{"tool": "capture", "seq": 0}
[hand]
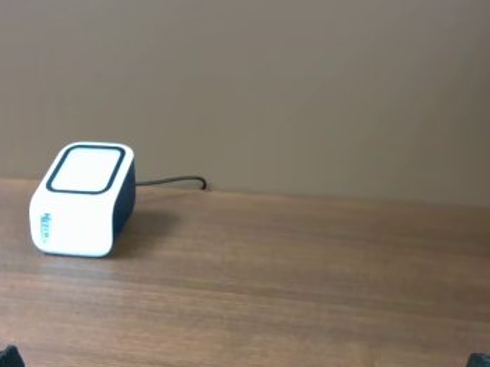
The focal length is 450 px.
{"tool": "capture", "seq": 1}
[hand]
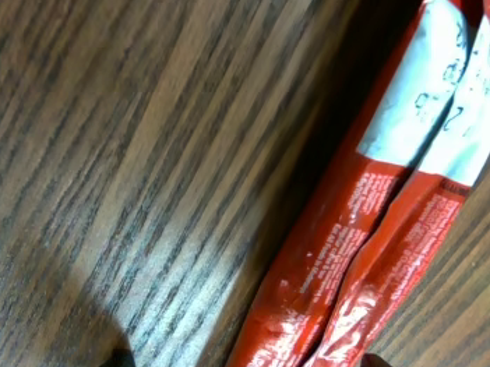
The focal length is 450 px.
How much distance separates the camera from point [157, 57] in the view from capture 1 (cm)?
6.6
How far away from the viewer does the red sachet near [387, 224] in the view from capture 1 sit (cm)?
7.9
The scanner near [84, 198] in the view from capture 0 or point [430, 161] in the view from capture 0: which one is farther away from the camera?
point [430, 161] in the view from capture 0
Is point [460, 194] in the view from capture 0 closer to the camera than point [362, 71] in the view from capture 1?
nope
